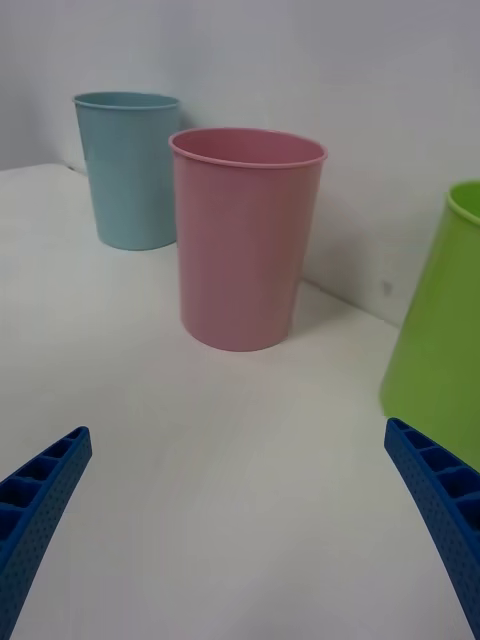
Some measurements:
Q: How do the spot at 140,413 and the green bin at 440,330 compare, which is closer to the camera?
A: The green bin at 440,330.
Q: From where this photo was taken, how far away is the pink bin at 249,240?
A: Approx. 0.386 metres.
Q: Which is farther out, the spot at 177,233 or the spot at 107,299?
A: The spot at 107,299.
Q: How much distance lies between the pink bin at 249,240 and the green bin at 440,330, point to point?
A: Approx. 0.188 metres.
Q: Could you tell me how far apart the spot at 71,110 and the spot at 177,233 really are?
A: Approx. 0.686 metres.
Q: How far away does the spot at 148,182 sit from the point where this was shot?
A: Approx. 0.612 metres.
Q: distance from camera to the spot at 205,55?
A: Approx. 0.584 metres.
